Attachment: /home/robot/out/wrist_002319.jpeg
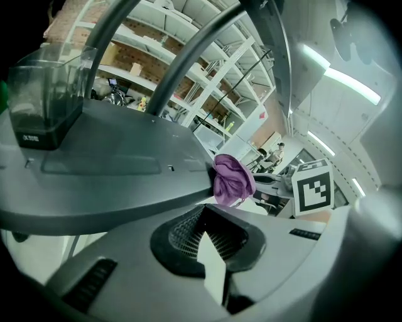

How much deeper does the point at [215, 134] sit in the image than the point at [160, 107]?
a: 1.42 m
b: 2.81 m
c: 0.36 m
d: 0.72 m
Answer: a
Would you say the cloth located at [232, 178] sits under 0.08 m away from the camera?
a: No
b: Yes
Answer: a
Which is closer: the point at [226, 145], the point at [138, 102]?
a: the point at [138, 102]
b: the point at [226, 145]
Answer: a
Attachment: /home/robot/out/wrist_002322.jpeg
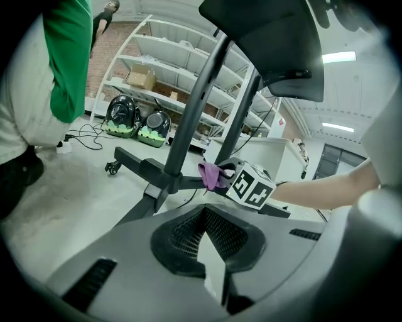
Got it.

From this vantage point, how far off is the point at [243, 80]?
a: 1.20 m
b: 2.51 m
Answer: a
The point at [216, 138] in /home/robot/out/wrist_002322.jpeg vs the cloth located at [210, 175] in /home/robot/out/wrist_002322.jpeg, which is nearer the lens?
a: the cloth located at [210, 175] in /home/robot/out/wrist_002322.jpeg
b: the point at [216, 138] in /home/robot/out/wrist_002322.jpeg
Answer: a
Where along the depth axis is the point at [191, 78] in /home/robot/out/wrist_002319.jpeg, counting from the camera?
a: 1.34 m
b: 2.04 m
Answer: a
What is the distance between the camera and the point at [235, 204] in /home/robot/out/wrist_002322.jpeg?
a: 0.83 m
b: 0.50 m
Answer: b
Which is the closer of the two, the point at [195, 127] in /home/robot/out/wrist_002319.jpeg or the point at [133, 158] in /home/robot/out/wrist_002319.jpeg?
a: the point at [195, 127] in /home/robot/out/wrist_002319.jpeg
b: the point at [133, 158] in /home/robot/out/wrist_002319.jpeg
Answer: b
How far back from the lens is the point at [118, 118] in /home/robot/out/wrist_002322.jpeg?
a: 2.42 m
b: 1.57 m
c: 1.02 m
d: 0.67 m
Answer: d
